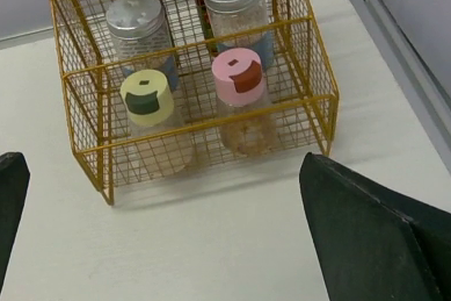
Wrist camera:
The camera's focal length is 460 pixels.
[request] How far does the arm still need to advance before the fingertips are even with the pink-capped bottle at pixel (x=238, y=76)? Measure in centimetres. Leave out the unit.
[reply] 20.4
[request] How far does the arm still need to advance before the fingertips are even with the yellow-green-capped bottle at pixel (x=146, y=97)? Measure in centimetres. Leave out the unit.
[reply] 19.7
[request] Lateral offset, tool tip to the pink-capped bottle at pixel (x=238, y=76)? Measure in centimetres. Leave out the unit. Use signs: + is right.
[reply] 6.9
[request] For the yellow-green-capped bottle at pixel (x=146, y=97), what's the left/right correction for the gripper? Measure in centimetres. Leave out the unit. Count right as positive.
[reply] -1.4
